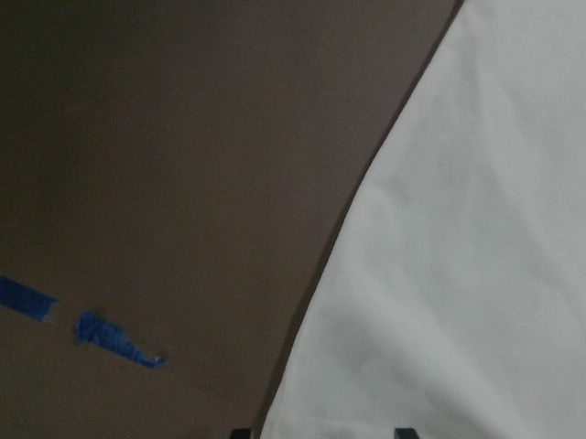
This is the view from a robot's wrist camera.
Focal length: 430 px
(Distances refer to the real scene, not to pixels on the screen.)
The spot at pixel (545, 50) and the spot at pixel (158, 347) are 20.8 centimeters apart.
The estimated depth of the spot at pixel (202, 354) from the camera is 16.8 centimeters.
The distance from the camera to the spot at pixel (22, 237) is 16.3 centimeters.
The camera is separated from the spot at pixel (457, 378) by 17.5 centimeters.
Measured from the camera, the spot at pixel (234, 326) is 17.0 centimeters away.
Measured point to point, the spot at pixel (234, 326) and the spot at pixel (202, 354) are 1.6 centimeters apart.
